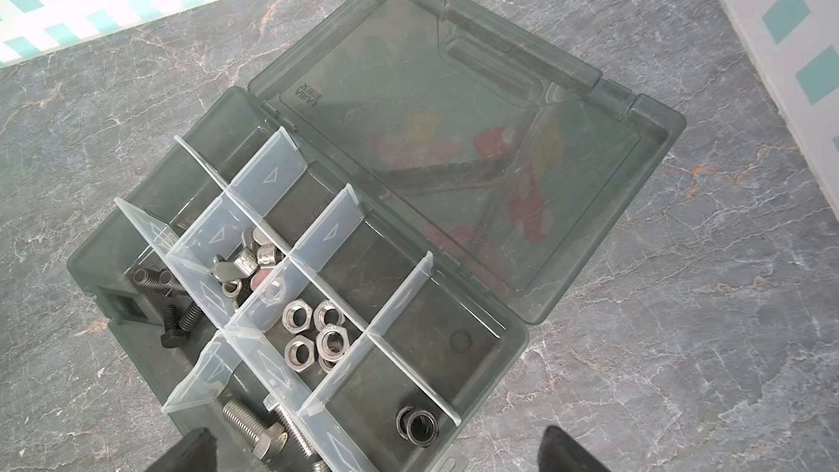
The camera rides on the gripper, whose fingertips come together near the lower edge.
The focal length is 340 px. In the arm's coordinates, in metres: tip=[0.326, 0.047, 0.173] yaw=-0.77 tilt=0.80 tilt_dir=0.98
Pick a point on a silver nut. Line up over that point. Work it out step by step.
Silver nut: pixel (296, 317)
Going straight down, the gripper lands at: (411, 408)
Gap right in the image ≈ -0.093 m
Gap up in the image ≈ 0.063 m
Image right, in the arm's axes = (cos(yaw), sin(yaw)) = (cos(-0.77), sin(-0.77)) = (0.718, -0.696)
Image up, in the arm's axes = (-sin(yaw), cos(yaw)) = (0.696, 0.718)
Move = gap right × image right + gap up × image up = -0.093 × (0.718, -0.696) + 0.063 × (0.696, 0.718) = (-0.023, 0.110) m
Goal = tip + move = (0.326, 0.047) + (-0.023, 0.110) = (0.303, 0.157) m
Distance to move = √((-0.023)² + 0.110²) = 0.112 m
Already lined up (within 0.02 m)? 0.112 ≥ 0.02, so no
